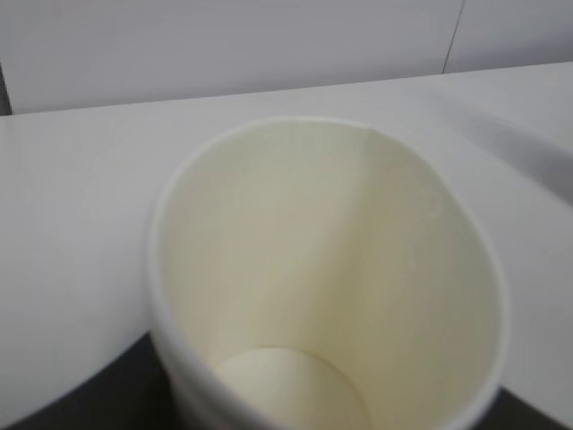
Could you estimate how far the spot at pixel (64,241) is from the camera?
about 185 mm

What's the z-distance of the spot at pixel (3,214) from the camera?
about 195 mm

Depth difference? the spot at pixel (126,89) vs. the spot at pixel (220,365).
about 161 mm

